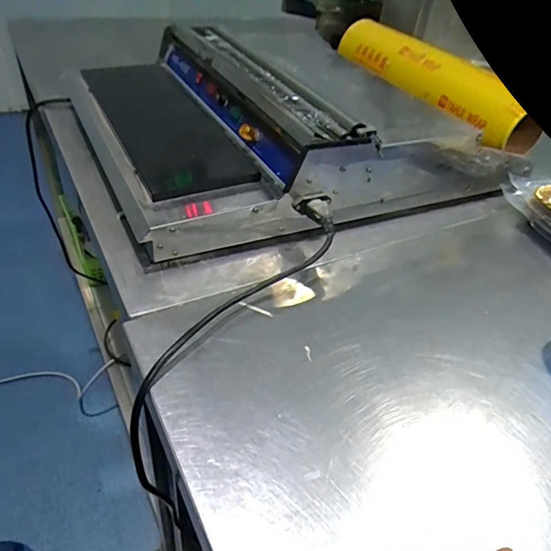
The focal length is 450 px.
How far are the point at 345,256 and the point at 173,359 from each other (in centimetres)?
24.4

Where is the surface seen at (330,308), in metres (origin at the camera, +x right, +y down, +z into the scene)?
(0.057, 0.034, 0.467)

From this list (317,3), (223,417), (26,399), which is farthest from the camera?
(26,399)

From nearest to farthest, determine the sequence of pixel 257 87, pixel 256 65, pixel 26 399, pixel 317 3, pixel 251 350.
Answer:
1. pixel 251 350
2. pixel 257 87
3. pixel 256 65
4. pixel 317 3
5. pixel 26 399

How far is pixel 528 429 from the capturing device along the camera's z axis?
0.381 metres

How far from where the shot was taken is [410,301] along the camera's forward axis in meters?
0.480

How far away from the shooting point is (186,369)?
15.41 inches

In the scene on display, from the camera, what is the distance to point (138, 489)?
97.0 centimetres

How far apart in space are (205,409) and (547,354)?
0.338 m

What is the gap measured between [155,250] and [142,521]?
0.747 m

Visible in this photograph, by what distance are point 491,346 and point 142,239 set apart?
1.168ft

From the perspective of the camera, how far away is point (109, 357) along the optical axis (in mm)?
1028

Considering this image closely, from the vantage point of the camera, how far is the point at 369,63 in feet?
2.696

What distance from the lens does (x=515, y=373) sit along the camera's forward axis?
416 mm

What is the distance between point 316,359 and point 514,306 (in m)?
0.260

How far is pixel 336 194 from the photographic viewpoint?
0.527 meters

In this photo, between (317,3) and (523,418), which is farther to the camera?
(317,3)

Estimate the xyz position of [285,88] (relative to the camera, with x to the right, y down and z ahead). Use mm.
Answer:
(14, -257, 619)

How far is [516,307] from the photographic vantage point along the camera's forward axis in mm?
510

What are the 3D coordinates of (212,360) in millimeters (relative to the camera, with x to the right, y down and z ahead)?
(-57, 76, 403)

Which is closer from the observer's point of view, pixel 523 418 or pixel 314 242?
pixel 523 418

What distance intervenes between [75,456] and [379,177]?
949 millimetres
